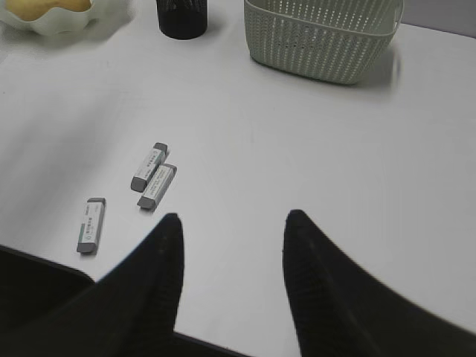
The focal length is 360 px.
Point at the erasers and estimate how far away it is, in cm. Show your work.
Position in the image: (149, 166)
Opposite edges: (134, 190), (164, 144)
Span in the image = sqrt((164 - 134)^2 + (190 - 144)^2) = 55 px
Physical span: about 6.2 cm
Distance from the camera = focal length * physical span / span in the image = 360 * 6.2 / 55 = 40.6 cm
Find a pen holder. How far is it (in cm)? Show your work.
Position in the image: (180, 16)
Opposite edges: (158, 20), (207, 20)
Span in the image = 207 - 158 = 49 px
Physical span: about 7.1 cm
Distance from the camera = focal length * physical span / span in the image = 360 * 7.1 / 49 = 52.2 cm
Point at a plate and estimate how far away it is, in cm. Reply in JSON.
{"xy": [52, 22], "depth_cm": 50.1}
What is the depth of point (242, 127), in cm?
43.8
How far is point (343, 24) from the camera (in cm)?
54.2
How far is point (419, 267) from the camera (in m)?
0.340
